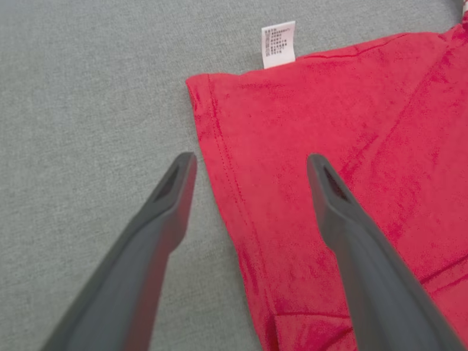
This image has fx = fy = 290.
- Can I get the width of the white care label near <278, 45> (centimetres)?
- 2.6 cm
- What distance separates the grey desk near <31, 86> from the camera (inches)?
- 8.8 in
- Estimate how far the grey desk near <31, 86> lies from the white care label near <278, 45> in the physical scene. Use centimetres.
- 19.8 cm
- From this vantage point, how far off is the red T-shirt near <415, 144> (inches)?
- 8.2 in
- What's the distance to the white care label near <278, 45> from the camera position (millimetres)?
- 228 mm
